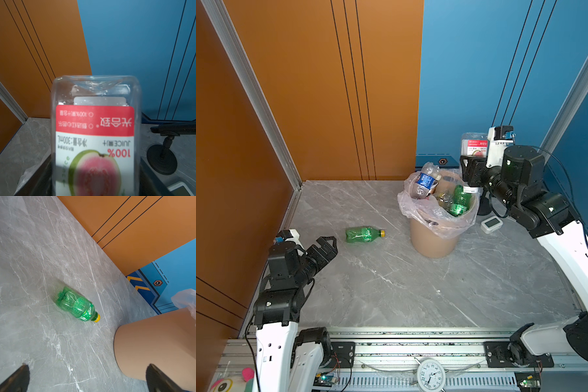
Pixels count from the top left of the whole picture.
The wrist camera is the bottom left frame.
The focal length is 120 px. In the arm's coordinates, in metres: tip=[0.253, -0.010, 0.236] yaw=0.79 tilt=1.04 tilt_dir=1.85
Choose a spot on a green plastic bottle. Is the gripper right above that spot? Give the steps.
Green plastic bottle: pixel (78, 305)
Where the gripper would land: (16, 362)
Error right in the picture ≈ 0.114 m
Error up in the picture ≈ 0.131 m
Picture right, in the arm's axes = (cos(yaw), sin(yaw)) = (cos(0.79), sin(0.79)) = (0.704, 0.710)
Picture up, in the arm's axes = (-sin(yaw), cos(yaw)) = (-0.710, 0.704)
Move = error right × picture right + error up × picture up = 0.114 × (0.704, 0.710) + 0.131 × (-0.710, 0.704) = (-0.013, 0.173) m
Goal = tip + move = (0.253, -0.010) + (-0.013, 0.173) = (0.240, 0.163) m
Length of the move = √((-0.013)² + 0.173²) = 0.173 m
Lined up (within 0.02 m)? 0.173 ≥ 0.02, so no
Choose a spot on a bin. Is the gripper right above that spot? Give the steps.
Bin: pixel (163, 344)
Where the gripper would land: (16, 362)
Error right in the picture ≈ 0.284 m
Error up in the picture ≈ 0.035 m
Picture right, in the arm's axes = (cos(yaw), sin(yaw)) = (cos(0.79), sin(0.79)) = (0.704, 0.710)
Picture up, in the arm's axes = (-sin(yaw), cos(yaw)) = (-0.710, 0.704)
Move = error right × picture right + error up × picture up = 0.284 × (0.704, 0.710) + 0.035 × (-0.710, 0.704) = (0.175, 0.226) m
Goal = tip + move = (0.253, -0.010) + (0.175, 0.226) = (0.428, 0.216) m
Length of the move = √(0.175² + 0.226²) = 0.286 m
Lined up (within 0.02 m)? 0.286 ≥ 0.02, so no
